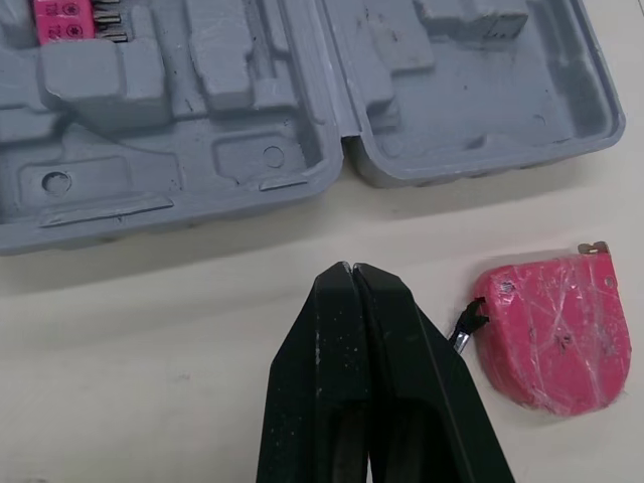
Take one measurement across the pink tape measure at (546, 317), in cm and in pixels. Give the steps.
Actual size ≈ 5.7 cm
Opposite edges: (534, 261), (569, 415)
Size in pixels = sqrt((569 - 534)^2 + (415 - 261)^2) = 158 px
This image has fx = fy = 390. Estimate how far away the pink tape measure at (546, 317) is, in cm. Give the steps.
Distance from the camera = focal length * actual size / size in pixels = 390 * 5.7 / 158 = 14.1 cm
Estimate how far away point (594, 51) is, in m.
0.165
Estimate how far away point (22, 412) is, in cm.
11.2
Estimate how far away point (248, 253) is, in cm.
13.3
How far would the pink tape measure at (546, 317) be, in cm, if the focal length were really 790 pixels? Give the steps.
Distance from the camera = focal length * actual size / size in pixels = 790 * 5.7 / 158 = 28.5 cm
